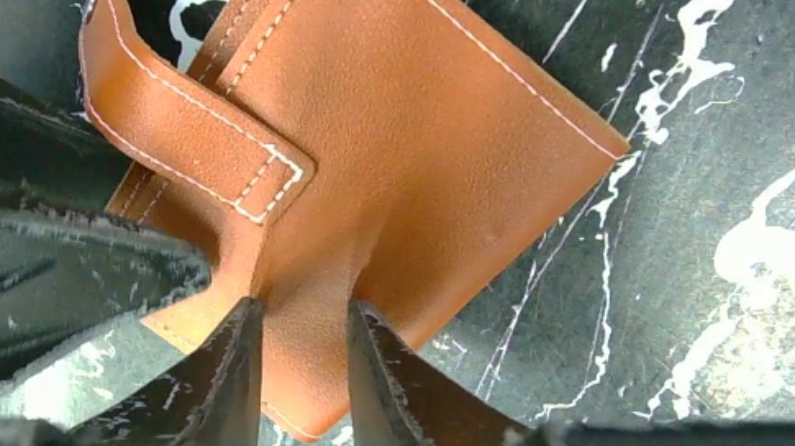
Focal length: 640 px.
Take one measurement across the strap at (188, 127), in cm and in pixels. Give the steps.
True size ≈ 6.0 cm
Edges: (84, 21), (275, 217)
Size in pixels = √((275 - 84)² + (217 - 21)²) = 274 px
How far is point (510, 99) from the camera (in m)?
0.12
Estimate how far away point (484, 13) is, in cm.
13.1
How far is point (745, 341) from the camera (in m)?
0.14
